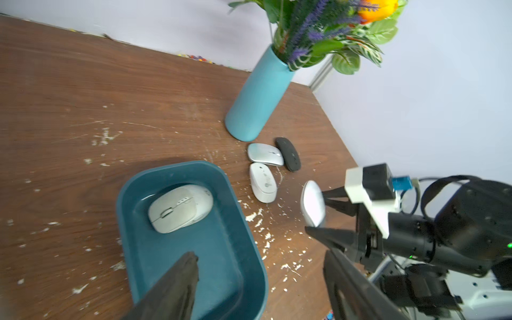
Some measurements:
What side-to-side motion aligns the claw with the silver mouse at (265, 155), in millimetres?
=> right: 21 millimetres
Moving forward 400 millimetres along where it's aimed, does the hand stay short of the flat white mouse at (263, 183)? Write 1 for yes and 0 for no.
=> 0
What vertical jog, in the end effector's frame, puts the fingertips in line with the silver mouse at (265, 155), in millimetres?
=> down: 118 millimetres
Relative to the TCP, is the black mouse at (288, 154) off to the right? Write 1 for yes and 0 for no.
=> 1
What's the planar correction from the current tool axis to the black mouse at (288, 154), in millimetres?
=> right: 87 millimetres; down: 135 millimetres
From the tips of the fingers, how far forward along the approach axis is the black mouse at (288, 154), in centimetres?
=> ~40.0 centimetres
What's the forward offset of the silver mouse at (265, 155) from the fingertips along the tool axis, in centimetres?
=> ~36.1 centimetres
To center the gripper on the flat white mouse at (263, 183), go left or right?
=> right
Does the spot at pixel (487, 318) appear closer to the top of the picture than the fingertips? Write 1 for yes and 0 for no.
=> 0
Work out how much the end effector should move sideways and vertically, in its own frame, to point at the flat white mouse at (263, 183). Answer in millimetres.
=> right: 12 millimetres; down: 145 millimetres
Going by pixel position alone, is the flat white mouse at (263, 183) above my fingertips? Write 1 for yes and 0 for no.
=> 1
